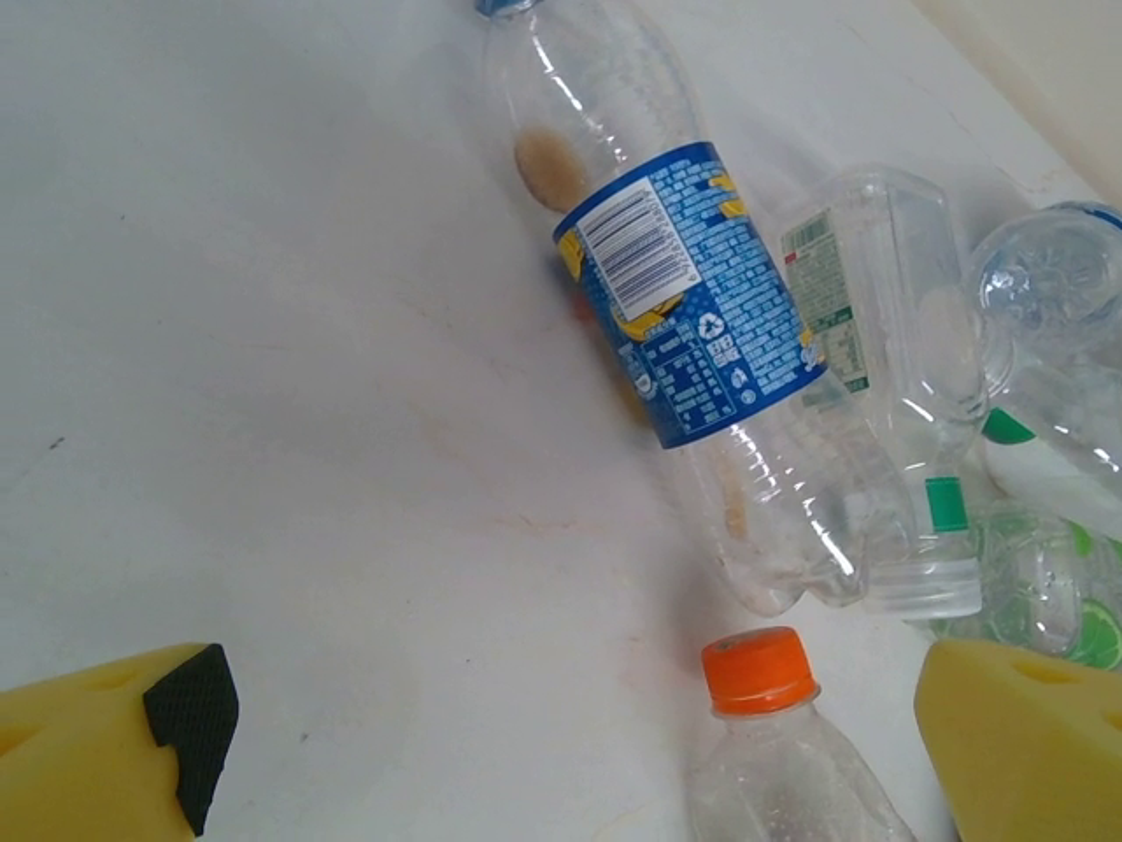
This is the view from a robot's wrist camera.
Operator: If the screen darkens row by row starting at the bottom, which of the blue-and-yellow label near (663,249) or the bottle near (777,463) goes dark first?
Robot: the bottle
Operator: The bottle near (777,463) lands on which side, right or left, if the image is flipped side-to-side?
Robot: left
